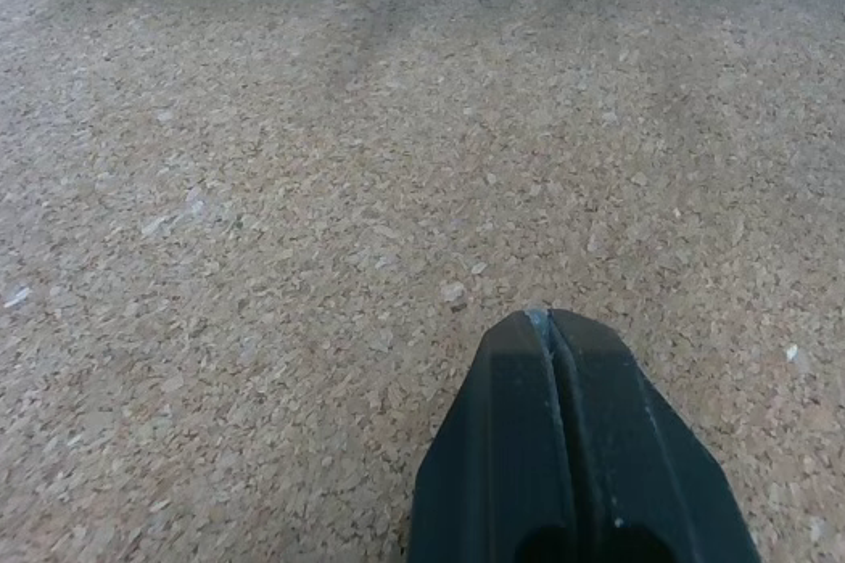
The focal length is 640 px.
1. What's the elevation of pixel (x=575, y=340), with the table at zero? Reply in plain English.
Measured up from the table, pixel (x=575, y=340) is at 0.6 inches.
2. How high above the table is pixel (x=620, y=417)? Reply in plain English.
Relative to the table, the height of pixel (x=620, y=417) is 0.9 inches.
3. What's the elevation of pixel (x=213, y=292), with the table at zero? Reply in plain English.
Relative to the table, the height of pixel (x=213, y=292) is 0.0 inches.
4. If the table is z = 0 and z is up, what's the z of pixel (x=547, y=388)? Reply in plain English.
Pixel (x=547, y=388) is 0.8 inches above the table.
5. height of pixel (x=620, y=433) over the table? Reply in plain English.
Relative to the table, the height of pixel (x=620, y=433) is 1.0 inches.
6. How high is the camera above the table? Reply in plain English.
The camera is 3.5 inches above the table.
